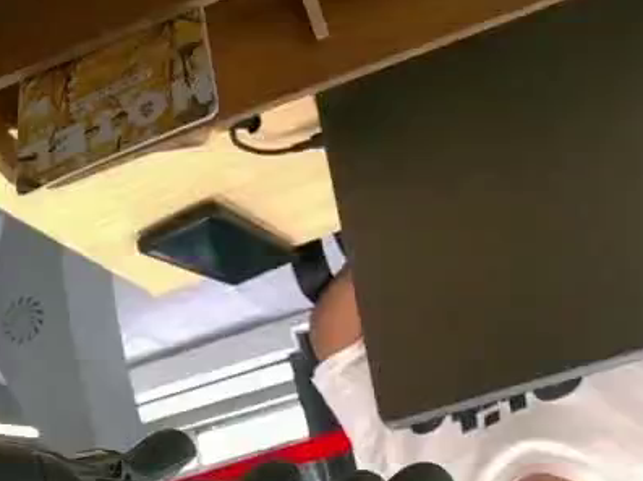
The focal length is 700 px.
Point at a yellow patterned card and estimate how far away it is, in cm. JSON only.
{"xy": [123, 96], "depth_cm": 17.3}
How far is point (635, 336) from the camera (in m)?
0.23
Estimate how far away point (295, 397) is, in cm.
389.6
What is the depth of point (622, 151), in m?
0.28
